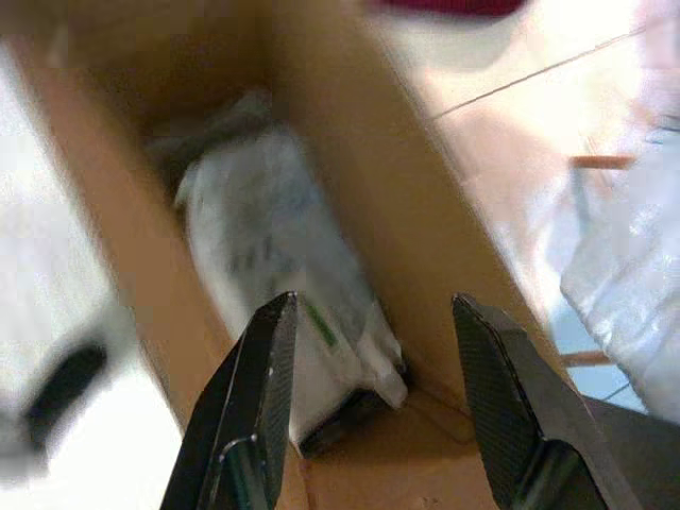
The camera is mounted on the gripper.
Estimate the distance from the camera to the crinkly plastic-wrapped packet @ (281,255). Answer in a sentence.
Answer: The crinkly plastic-wrapped packet @ (281,255) has a depth from the camera of 43.5 centimeters.
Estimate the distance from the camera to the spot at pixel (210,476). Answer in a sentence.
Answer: The spot at pixel (210,476) has a depth from the camera of 6.3 centimeters.
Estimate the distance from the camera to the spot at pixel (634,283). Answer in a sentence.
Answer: The spot at pixel (634,283) has a depth from the camera of 53.3 centimeters.
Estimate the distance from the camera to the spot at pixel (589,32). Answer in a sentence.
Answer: The spot at pixel (589,32) has a depth from the camera of 83.1 centimeters.
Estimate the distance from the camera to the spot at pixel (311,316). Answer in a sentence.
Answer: The spot at pixel (311,316) has a depth from the camera of 43.3 centimeters.
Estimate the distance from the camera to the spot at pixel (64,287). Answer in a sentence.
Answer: The spot at pixel (64,287) has a depth from the camera of 64.9 centimeters.
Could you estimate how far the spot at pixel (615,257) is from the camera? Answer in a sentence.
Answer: Along the camera's viewing axis, the spot at pixel (615,257) is 57.0 centimeters out.
